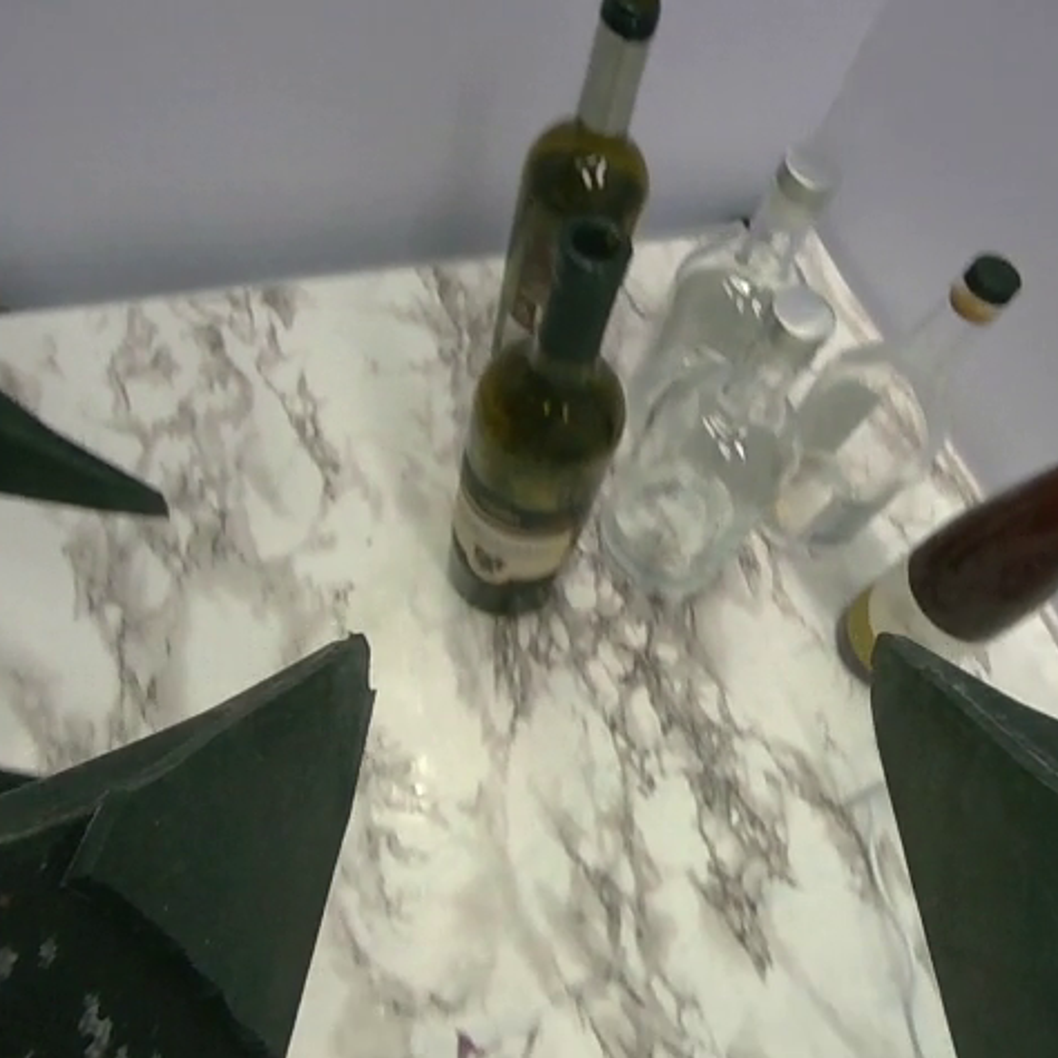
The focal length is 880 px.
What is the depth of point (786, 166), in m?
0.468
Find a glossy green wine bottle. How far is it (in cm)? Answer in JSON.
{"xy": [583, 168], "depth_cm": 47.5}
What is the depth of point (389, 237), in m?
0.683
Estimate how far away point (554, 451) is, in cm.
39.9
